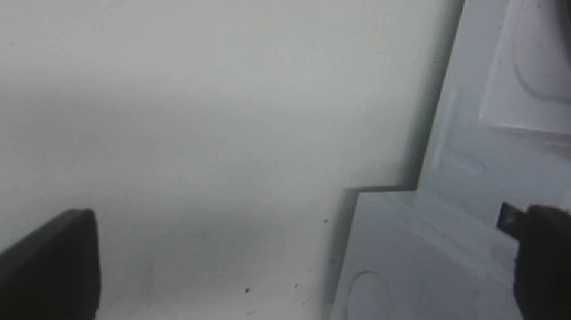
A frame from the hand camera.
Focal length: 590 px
(1) Shift the hand to face the round button at 369,302: how much over and up or down (millimeters)? Number only. Use signs: + is left and down.
Solution: (-30, 113)
(2) How much reach is still needed along the approach axis to get level with the round button at 369,302 (millimeters)? Number only.
Solution: 119
